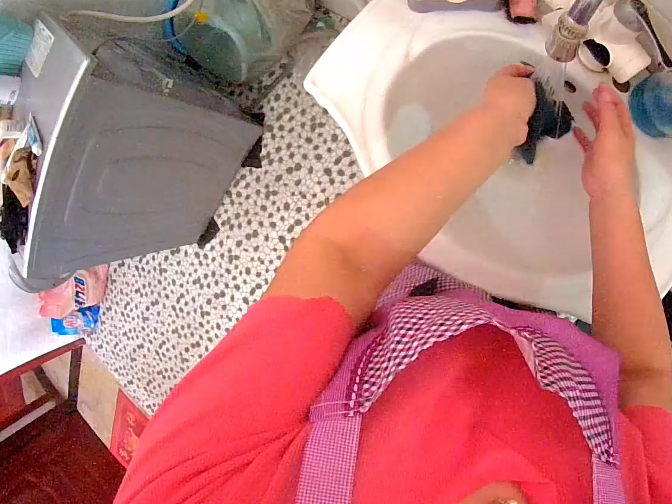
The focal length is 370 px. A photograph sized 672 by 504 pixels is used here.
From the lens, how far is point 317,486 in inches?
5.79

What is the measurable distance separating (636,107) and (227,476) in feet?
1.862

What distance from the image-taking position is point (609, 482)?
0.136 m

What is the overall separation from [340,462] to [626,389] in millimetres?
254

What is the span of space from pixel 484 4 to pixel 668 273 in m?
0.478

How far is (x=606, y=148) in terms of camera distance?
296mm

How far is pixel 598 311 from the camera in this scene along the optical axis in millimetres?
308

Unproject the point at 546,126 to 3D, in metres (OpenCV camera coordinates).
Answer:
(0.286, -0.187, 0.438)

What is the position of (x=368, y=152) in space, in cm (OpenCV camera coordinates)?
(4.1, -13.6, 49.5)

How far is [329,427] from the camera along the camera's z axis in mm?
173

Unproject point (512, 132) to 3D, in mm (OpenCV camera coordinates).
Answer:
(165, -121, 317)

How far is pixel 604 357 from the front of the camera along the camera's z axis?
24.0 cm

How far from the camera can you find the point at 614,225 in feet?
0.947

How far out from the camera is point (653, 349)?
0.241 meters

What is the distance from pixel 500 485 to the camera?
0.151 metres
